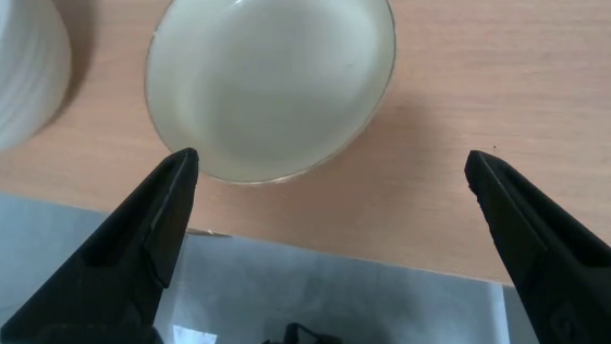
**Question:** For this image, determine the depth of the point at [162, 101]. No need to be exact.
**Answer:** 22 centimeters

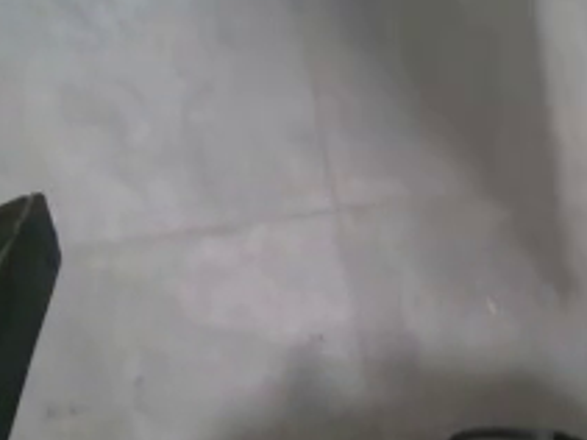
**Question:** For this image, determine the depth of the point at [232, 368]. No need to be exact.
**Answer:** 74 centimeters

